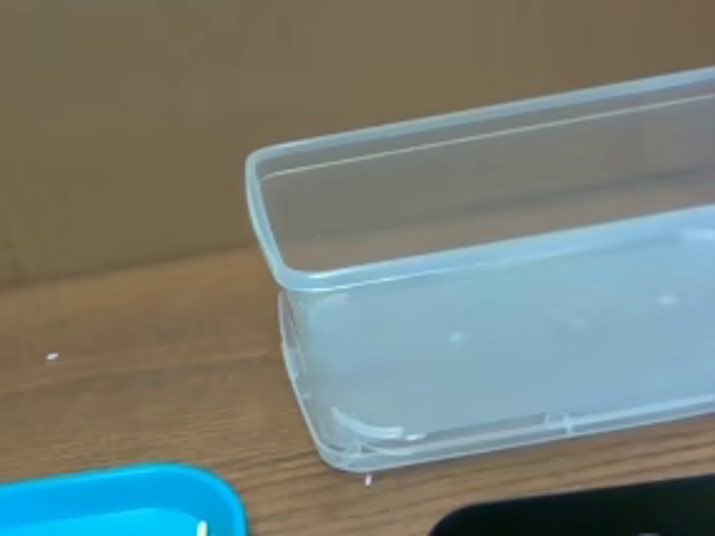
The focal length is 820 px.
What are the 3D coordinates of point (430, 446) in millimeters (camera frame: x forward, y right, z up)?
(387, 32, -82)

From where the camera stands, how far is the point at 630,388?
15.83 inches

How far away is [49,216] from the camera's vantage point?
594mm

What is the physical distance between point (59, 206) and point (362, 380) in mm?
331

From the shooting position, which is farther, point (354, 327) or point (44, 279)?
point (44, 279)

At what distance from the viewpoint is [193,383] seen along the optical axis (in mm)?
468

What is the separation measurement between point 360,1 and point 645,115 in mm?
198

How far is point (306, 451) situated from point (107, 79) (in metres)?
0.311

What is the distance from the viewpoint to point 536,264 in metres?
0.356

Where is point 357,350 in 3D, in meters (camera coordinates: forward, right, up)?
(0.358, -0.001, -0.035)

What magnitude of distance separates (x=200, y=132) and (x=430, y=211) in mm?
184

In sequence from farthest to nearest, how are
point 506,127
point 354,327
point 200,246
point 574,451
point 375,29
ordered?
point 200,246 → point 375,29 → point 506,127 → point 574,451 → point 354,327

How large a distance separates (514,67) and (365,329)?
0.330 m

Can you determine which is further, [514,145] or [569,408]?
[514,145]

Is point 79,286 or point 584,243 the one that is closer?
point 584,243

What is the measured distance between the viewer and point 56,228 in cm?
59.9

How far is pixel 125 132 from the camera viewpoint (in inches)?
22.75

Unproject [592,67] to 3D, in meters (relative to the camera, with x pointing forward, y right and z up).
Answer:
(0.627, 0.165, 0.145)

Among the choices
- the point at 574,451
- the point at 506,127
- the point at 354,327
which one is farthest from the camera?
the point at 506,127

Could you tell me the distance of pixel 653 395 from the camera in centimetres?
40.7

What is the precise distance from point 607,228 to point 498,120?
0.165m

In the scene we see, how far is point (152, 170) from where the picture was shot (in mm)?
595

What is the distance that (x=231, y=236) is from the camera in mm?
630
